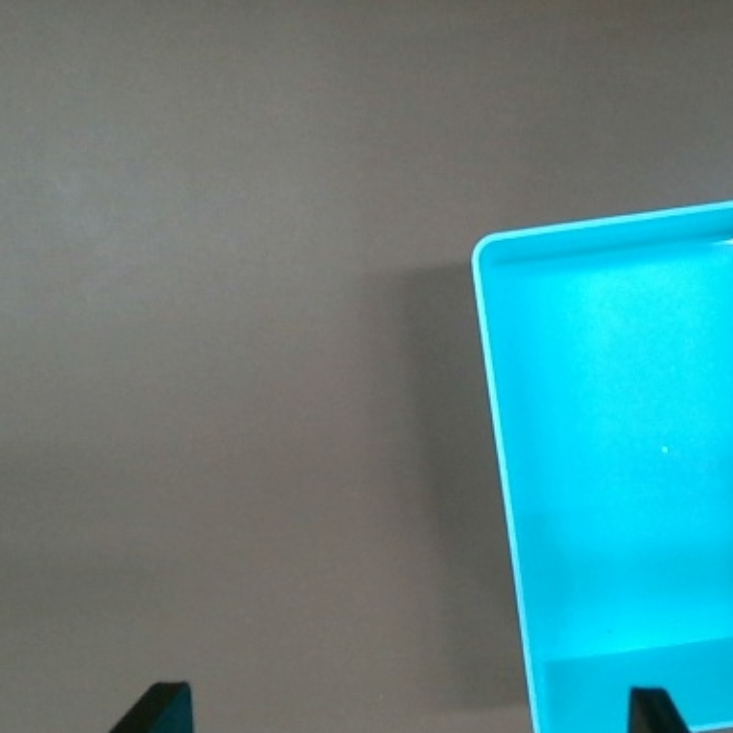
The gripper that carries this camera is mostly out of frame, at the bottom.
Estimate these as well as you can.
<question>How far must the end effector move forward until its tips are level with the teal bin near <699, 416>?
A: 0.365 m
B: 0.191 m
C: 0.100 m</question>
<answer>A</answer>
<question>Could you work out how far sideways the hand has to go to line up with the teal bin near <699, 416>?
A: right: 0.178 m
B: left: 0.178 m</question>
<answer>A</answer>
<question>How much higher or lower than the tool line is the teal bin near <699, 416>, as seen by the wrist camera?
A: down: 0.030 m
B: up: 0.030 m</question>
<answer>B</answer>
